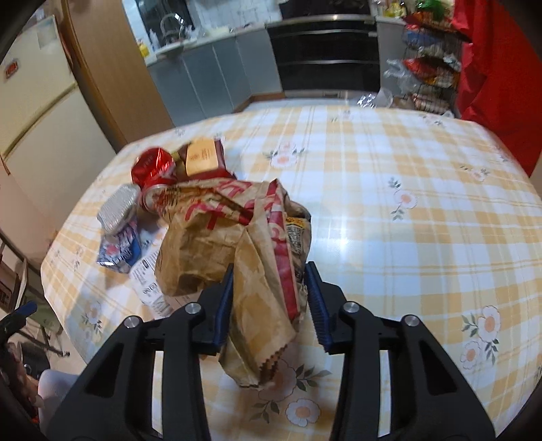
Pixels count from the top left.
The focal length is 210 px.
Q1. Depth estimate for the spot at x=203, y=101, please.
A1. 1266 millimetres

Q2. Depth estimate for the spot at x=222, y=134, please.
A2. 410 millimetres

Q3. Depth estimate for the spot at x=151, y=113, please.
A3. 841 millimetres

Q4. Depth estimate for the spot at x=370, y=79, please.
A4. 1319 millimetres

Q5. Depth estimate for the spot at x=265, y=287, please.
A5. 90 millimetres

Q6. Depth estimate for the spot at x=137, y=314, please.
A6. 185 millimetres

